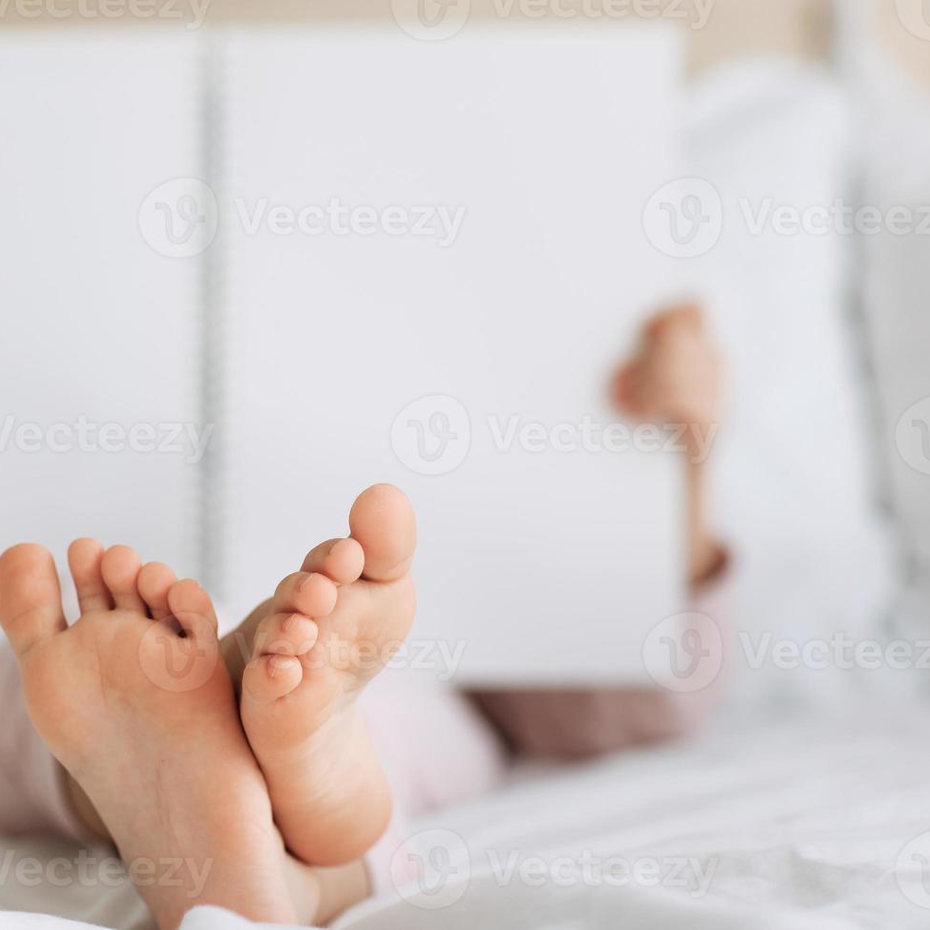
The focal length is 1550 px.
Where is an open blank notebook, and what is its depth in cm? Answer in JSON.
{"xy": [216, 326], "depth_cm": 73.7}
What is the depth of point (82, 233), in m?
0.732
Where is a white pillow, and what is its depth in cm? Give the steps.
Location: (787, 380)
Opposite edges: (765, 62), (809, 697)
Apparent span = √((809 - 765)² + (697 - 62)²) = 637 px
Physical span ≈ 32.6 cm
Distance from the camera = focal length × physical span / apparent span = 1550 × 32.6 / 637 = 79.3 cm
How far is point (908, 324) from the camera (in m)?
0.774
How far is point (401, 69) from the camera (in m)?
0.730
